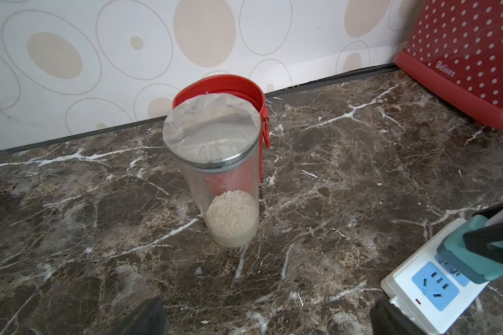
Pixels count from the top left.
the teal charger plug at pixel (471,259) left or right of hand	right
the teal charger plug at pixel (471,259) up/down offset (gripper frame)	down 51 mm
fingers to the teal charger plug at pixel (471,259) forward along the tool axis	81 mm
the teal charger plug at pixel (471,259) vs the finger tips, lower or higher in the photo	higher
